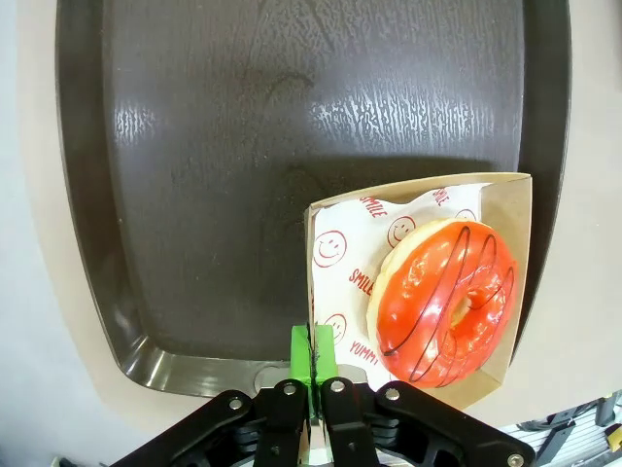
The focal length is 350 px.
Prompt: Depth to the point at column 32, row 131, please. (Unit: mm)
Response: Roughly 184 mm from the viewpoint.

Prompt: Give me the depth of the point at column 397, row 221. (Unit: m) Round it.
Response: 0.17 m from the camera.

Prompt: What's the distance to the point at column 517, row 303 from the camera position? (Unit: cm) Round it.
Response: Close to 19 cm.

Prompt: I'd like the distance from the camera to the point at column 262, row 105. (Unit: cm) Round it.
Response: 18 cm from the camera.

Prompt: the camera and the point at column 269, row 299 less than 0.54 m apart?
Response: Yes

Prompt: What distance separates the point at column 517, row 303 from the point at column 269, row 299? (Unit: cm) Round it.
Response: I get 16 cm.

